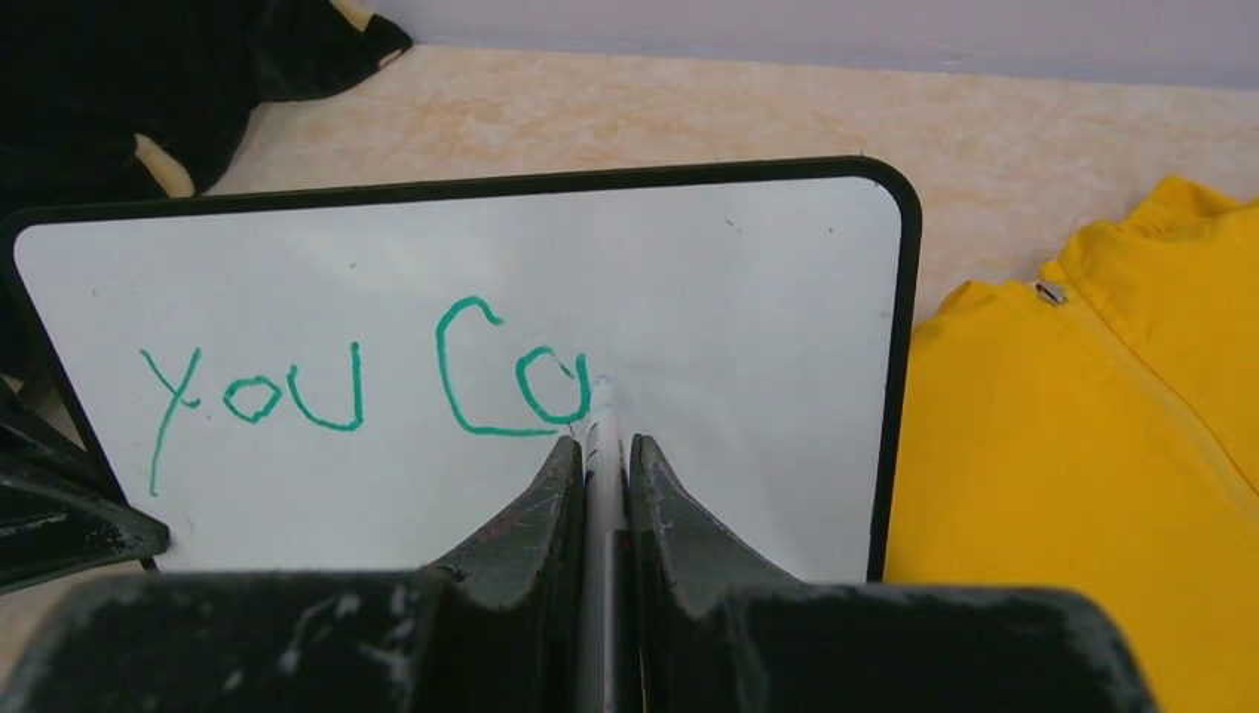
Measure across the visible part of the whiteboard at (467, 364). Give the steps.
True span ≈ 29.8 cm
Opposite edges: (57, 358), (903, 371)
Apparent span = √((903 − 57)² + (371 − 358)²) = 846 px
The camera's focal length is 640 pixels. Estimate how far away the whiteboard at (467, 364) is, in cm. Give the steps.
Depth = focal length × true span ÷ apparent span = 640 × 29.8 ÷ 846 = 22.5 cm
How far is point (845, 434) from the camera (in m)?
0.22
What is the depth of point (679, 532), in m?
0.09
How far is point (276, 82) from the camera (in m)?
0.52
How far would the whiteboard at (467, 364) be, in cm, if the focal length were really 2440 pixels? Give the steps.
Depth = focal length × true span ÷ apparent span = 2440 × 29.8 ÷ 846 = 85.9 cm
